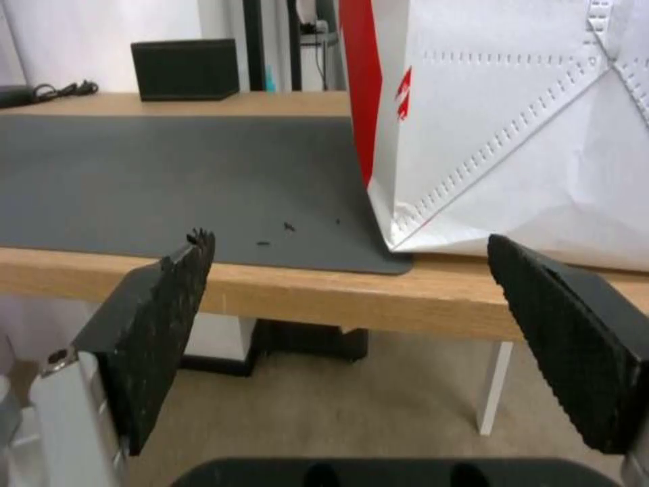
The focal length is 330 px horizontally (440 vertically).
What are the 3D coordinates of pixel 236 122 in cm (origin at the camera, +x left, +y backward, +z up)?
(15.7, -58.4, 16.2)

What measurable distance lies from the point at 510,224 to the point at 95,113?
78.9 cm

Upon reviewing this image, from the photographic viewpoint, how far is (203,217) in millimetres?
323

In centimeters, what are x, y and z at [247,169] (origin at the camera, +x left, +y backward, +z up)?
(9.9, -41.6, 7.1)

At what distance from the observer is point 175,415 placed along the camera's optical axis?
1.16 meters

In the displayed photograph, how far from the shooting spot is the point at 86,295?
0.28 m

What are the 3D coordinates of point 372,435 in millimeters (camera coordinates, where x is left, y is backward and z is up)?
(-156, -1088, -477)

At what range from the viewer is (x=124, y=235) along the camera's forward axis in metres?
0.30

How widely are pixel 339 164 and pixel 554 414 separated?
1162mm

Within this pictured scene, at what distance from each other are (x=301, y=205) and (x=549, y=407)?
123.1 cm

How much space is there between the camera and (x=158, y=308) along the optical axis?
88mm

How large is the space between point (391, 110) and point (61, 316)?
1513mm

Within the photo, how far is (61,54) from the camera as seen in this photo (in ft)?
2.91

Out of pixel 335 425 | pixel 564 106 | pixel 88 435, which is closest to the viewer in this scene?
pixel 88 435

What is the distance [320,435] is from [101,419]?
1122 millimetres

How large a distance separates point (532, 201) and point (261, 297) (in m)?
0.19

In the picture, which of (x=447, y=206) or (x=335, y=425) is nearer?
(x=447, y=206)

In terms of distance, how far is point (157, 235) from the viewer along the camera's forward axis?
0.30 metres

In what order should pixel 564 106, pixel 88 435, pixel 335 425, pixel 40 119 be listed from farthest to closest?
1. pixel 335 425
2. pixel 40 119
3. pixel 564 106
4. pixel 88 435

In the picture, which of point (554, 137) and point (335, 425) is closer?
point (554, 137)

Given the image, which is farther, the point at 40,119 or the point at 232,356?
the point at 232,356

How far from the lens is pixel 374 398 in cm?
118.9

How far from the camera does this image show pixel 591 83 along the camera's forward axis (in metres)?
0.19
